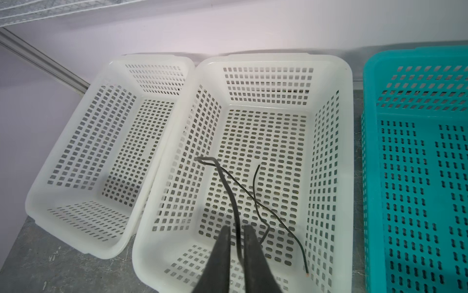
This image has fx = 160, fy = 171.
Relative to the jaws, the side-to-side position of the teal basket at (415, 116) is 12.5 in right.
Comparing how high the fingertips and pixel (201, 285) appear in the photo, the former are higher.
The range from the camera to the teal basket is 11.3 in.
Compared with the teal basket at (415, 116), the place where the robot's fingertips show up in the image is lower.
